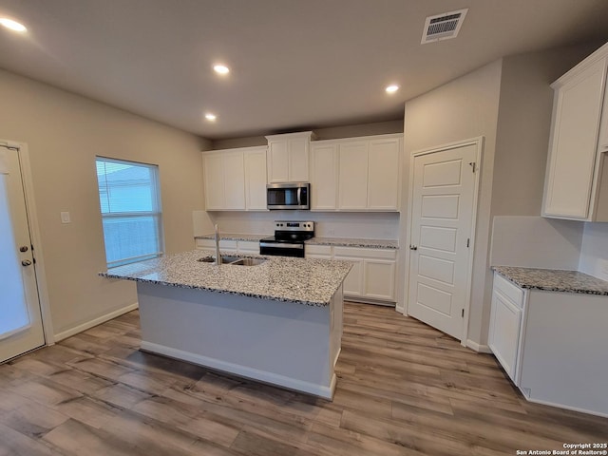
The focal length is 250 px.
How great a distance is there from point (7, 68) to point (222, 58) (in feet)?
6.48

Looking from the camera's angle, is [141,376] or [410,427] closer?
[410,427]

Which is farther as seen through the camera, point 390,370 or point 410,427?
point 390,370

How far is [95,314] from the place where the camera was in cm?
300

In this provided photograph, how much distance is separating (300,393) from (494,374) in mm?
1652

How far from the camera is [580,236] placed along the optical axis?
2.07m

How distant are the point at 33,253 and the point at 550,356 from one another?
14.9ft

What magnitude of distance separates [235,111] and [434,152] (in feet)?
8.33

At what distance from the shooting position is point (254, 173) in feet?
14.1

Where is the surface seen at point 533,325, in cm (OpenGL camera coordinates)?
(165, -70, -177)

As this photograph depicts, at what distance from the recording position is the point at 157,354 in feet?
7.90

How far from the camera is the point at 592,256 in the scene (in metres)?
1.98

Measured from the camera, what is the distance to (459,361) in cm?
227

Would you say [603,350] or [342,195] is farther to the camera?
[342,195]

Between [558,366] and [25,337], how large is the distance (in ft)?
15.0

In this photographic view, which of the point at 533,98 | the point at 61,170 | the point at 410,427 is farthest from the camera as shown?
the point at 61,170

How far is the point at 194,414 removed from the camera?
5.66 feet

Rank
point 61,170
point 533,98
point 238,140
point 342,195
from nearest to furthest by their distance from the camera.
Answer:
1. point 533,98
2. point 61,170
3. point 342,195
4. point 238,140

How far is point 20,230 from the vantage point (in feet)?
7.73

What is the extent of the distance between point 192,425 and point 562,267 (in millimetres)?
3171

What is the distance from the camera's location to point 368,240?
12.6ft

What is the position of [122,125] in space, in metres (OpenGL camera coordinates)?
(-2.37, 1.33, -3.21)

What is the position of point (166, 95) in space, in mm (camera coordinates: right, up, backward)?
(-1549, 1496, -2779)
